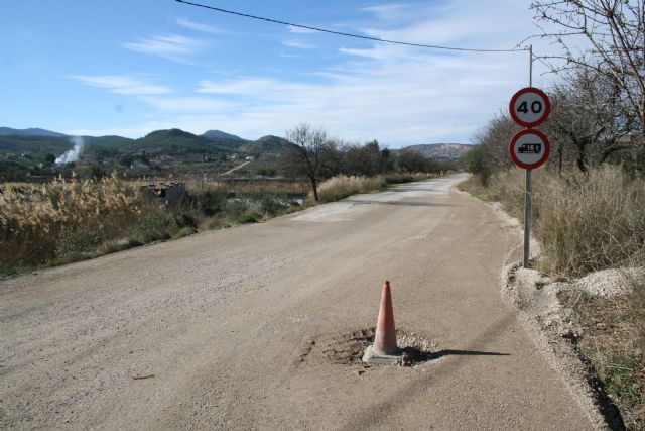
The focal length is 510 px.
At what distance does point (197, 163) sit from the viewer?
74.9 m

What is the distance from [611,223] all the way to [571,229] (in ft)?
1.53

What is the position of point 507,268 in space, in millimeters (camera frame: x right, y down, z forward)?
(2931, 847, 8102)

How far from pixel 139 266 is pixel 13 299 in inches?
90.3

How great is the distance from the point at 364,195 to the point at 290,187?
25.3 ft

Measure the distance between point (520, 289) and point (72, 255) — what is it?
340 inches

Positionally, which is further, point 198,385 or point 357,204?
point 357,204

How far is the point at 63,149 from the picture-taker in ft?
241

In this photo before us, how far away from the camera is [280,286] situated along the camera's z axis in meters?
7.68

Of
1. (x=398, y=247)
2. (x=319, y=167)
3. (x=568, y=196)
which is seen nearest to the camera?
(x=568, y=196)

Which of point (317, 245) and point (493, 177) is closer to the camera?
point (317, 245)

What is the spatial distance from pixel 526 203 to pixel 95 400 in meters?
6.39

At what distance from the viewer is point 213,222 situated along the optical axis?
51.5 feet

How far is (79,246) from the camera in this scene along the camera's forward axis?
448 inches

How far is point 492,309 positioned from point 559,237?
1.63m

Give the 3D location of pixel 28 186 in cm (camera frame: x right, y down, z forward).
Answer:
(-1003, -100, 1745)

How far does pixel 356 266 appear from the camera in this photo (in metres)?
8.95

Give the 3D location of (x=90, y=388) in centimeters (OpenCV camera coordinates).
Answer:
(-200, 148, 439)

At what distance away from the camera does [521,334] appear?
536 centimetres

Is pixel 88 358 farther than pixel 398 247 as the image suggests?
No

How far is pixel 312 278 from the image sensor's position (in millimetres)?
8172

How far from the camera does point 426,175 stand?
73562mm

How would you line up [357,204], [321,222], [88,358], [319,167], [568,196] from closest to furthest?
[88,358], [568,196], [321,222], [357,204], [319,167]
